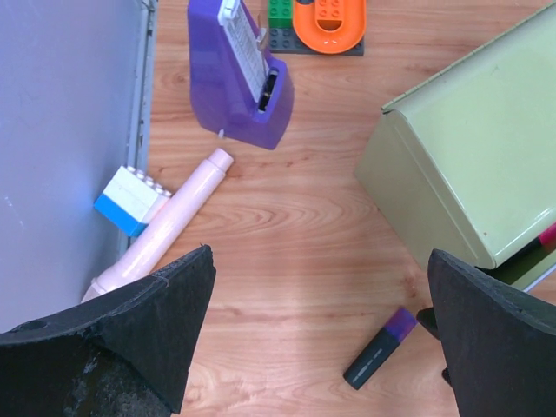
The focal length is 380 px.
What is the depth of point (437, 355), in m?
0.444
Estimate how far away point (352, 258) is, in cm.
45.9
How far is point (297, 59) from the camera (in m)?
0.503
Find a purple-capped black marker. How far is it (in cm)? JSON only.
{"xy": [400, 325], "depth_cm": 43.1}
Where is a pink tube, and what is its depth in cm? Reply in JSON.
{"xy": [134, 265], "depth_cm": 41.2}
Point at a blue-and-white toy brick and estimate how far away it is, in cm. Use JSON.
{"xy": [134, 195], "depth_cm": 42.4}
